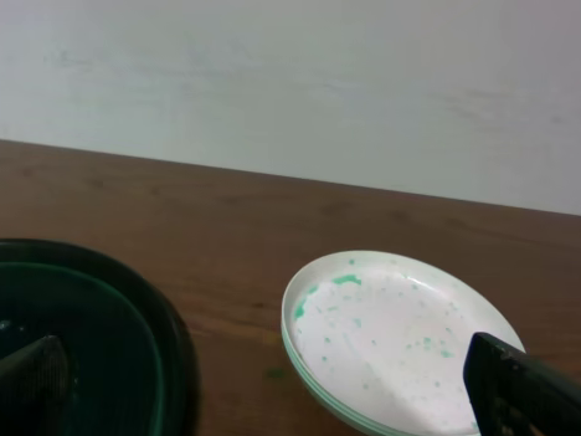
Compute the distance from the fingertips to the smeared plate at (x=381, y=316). 277 mm.
